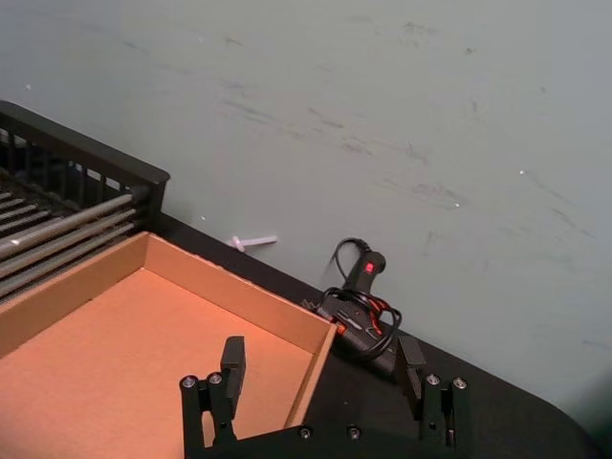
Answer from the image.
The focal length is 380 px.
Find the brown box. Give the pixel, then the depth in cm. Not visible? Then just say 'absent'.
(144, 355), 28.7 cm
